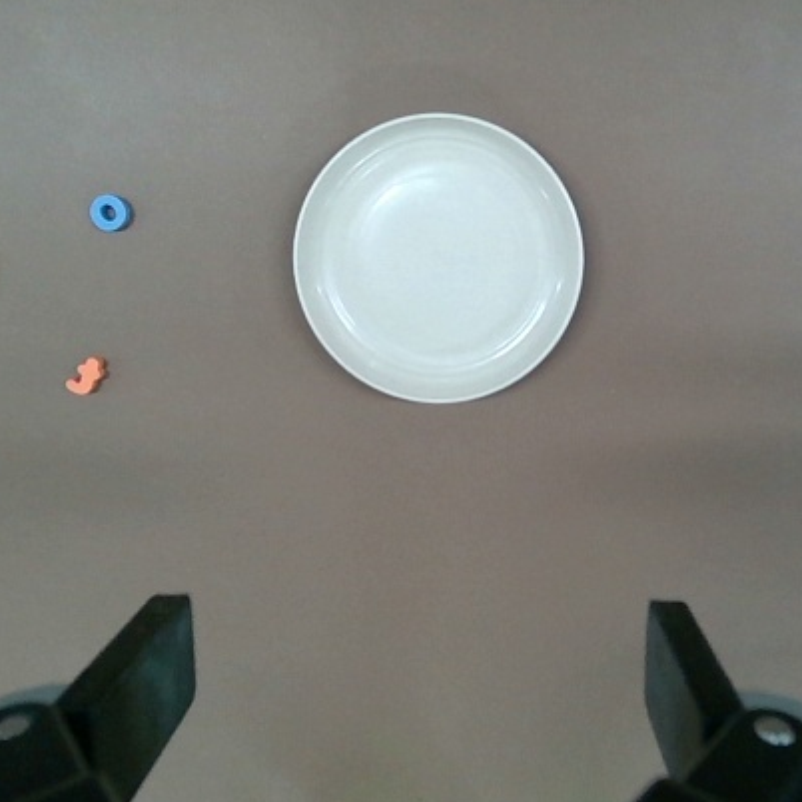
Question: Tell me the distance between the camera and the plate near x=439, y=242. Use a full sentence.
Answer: From the lens, the plate near x=439, y=242 is about 545 millimeters away.

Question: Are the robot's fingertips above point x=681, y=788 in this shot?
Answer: Yes.

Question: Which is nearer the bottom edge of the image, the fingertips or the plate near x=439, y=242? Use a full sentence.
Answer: The fingertips are closer to the bottom edge than the plate near x=439, y=242.

